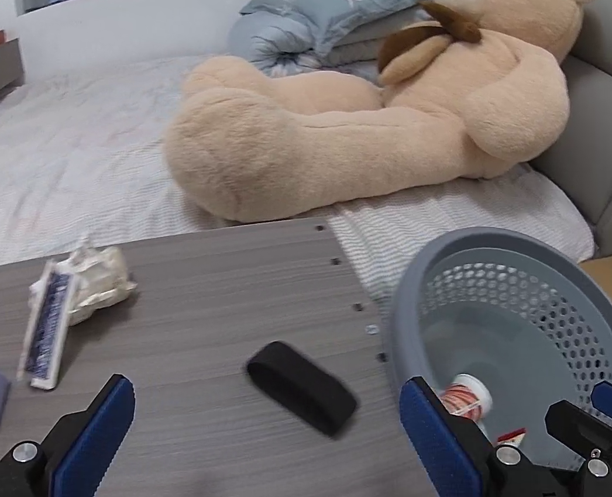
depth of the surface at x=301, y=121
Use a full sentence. The range from the camera to the surface at x=301, y=121 is 49 cm.
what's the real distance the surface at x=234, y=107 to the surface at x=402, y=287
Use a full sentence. The distance from the surface at x=234, y=107 to the surface at x=402, y=287 is 27 cm.
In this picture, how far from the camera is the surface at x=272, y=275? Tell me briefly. The surface at x=272, y=275 sits 29 cm from the camera.
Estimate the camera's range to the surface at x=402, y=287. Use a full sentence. Measured from the camera, the surface at x=402, y=287 is 25 cm away.
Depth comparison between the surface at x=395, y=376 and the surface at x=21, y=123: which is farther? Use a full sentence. Between the surface at x=395, y=376 and the surface at x=21, y=123, the one lying at greater depth is the surface at x=21, y=123.
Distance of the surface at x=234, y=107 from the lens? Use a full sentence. The surface at x=234, y=107 appears at a camera distance of 38 cm.
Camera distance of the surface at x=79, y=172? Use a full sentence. The surface at x=79, y=172 appears at a camera distance of 58 cm.
